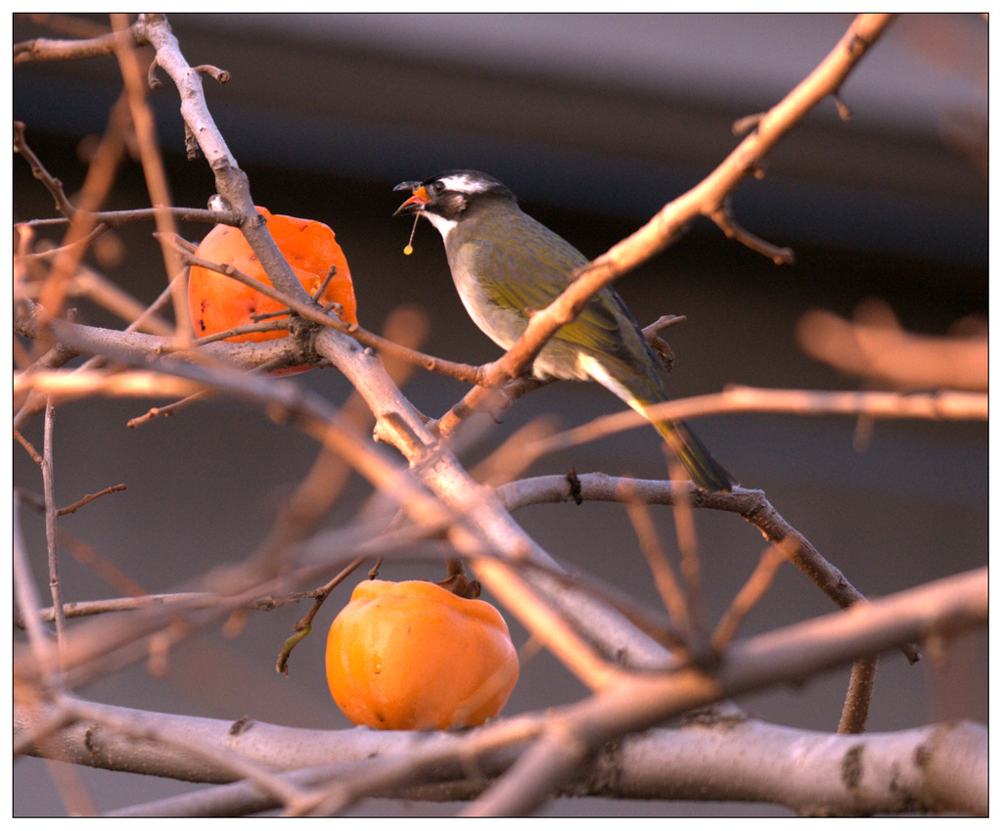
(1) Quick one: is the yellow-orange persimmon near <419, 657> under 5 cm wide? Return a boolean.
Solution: false
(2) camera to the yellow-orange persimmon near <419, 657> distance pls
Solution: Depth: 24.1 in.
